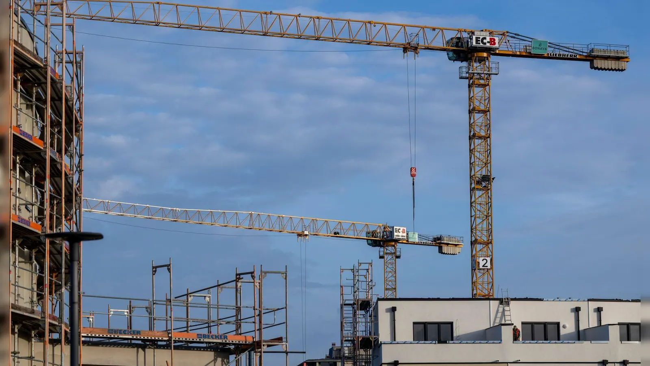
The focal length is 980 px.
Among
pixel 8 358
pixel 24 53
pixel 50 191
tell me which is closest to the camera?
pixel 8 358

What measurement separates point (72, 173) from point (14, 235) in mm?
7732

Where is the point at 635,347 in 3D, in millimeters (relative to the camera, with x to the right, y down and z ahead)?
(18436, 9743, 58094)

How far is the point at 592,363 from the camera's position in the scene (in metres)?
58.2

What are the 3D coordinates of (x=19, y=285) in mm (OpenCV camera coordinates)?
(-11255, 3767, 36031)

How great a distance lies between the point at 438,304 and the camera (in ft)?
200

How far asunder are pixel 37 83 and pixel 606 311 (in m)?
39.2

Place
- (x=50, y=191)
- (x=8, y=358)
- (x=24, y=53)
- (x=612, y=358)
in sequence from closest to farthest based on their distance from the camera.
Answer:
(x=8, y=358)
(x=24, y=53)
(x=50, y=191)
(x=612, y=358)

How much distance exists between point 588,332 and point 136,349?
2937 cm

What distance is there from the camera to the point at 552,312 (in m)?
61.5

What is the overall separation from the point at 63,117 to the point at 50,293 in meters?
8.45

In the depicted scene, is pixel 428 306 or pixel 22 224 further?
pixel 428 306

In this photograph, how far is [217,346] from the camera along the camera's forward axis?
1853 inches

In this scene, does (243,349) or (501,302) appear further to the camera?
(501,302)

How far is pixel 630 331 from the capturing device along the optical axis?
59500 millimetres

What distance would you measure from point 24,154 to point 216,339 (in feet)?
44.5

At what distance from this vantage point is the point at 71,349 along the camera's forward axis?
22.7 meters

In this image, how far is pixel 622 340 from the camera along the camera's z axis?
58938 mm

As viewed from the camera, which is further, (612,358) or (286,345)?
(612,358)

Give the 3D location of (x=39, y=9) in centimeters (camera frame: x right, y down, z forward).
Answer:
(-1439, -872, 4928)

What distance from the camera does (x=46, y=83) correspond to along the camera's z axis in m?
37.6

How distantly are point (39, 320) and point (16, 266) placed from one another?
2242 mm

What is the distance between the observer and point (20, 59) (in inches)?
1403
